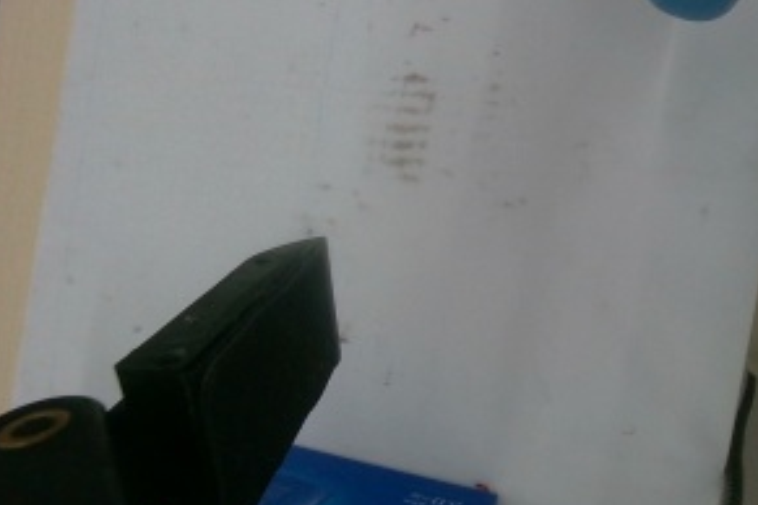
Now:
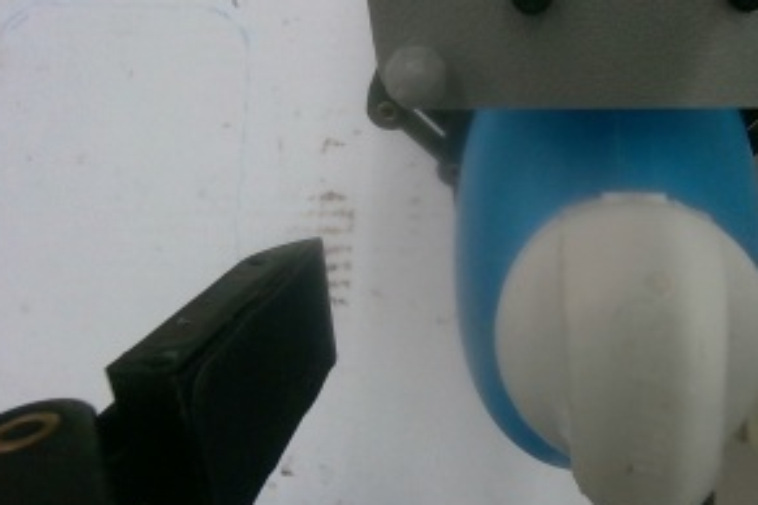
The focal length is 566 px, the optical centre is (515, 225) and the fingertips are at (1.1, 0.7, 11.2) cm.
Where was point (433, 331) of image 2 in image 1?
[500, 214]
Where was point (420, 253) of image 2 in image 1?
[495, 138]
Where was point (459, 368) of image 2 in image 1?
[521, 251]
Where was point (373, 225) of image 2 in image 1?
[452, 108]
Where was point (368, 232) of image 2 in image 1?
[446, 115]
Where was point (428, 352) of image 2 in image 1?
[491, 234]
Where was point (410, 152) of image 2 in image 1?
[495, 41]
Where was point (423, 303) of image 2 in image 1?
[493, 186]
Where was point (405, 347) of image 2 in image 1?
[469, 228]
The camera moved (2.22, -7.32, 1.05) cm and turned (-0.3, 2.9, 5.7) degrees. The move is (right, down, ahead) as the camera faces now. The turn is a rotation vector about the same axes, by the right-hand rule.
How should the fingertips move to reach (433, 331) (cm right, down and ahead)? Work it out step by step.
In image 1: (500, 214)
Lens distortion: small
Corrected for the turn = (500, 214) rotated by (0.3, -2.9, -5.7) degrees = (470, 214)
Parallax in y = 214 - 331 = -117 px
Pixels from centre = 214 - 225 = -11 px
Depth = (focal length * move down - pixels from centre * move ahead) / parallax = (566 * (-7.32) - (-11) * 1.05) / (-117) = (-4143.12 - (-11.55)) / (-117) = -4131.57 / (-117) = 35.3 cm
Right of the camera = (x - centre x) * depth / focal length = (433 - 515) * 35.3 / 566 = -5.1 cm
Down from the camera = (y - centre y) * depth / focal length = (331 - 225) * 35.3 / 566 = 6.6 cm
From the fingertips = (right, down, depth) - fingertips = (-5.1, 6.6, 35.3) - (1.1, 0.7, 11.2) = (-6.2, 5.9, 24.1) cm
Between the fingers? no
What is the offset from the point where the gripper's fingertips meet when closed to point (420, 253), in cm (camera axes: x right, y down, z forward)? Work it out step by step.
In image 1: (495, 138)
Lens distortion: small
Corrected for the turn = (495, 138) rotated by (0.3, -2.9, -5.7) degrees = (458, 139)
Parallax in y = 139 - 253 = -114 px
Pixels from centre = 139 - 225 = -86 px
Depth = (focal length * move down - pixels from centre * move ahead) / parallax = (566 * (-7.32) - (-86) * 1.05) / (-114) = (-4143.12 - (-90.3)) / (-114) = -4052.82 / (-114) = 35.6 cm
Right of the camera = (x - centre x) * depth / focal length = (420 - 515) * 35.6 / 566 = -6.0 cm
Down from the camera = (y - centre y) * depth / focal length = (253 - 225) * 35.6 / 566 = 1.8 cm
From the fingertips = (right, down, depth) - fingertips = (-6.0, 1.8, 35.6) - (1.1, 0.7, 11.2) = (-7.1, 1.1, 24.4) cm
Between the fingers? no
